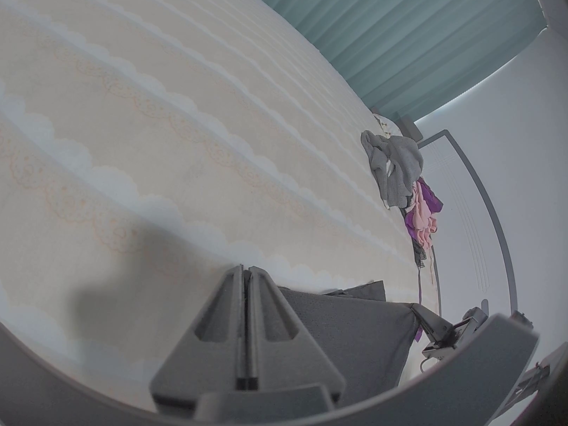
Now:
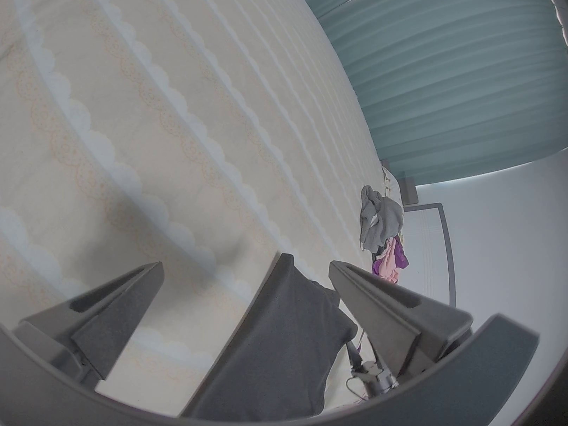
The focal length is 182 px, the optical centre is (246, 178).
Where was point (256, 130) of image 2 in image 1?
[131, 82]
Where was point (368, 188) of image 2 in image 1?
[367, 133]
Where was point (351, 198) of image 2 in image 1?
[351, 150]
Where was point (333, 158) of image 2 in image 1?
[306, 104]
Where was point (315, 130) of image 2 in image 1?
[261, 72]
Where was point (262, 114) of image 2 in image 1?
[147, 61]
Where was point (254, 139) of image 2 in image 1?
[127, 93]
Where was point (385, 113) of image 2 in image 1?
[356, 59]
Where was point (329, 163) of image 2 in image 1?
[300, 110]
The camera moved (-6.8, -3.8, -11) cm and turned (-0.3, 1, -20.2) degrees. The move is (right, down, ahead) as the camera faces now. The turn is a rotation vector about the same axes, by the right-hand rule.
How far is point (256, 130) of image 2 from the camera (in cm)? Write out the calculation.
Match in image 1: (131, 82)
Lens distortion: too large to triangulate
Depth ≈ 21.9 cm
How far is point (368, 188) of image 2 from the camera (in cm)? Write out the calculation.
Match in image 1: (367, 133)
Lens distortion: too large to triangulate
Depth ≈ 56.2 cm
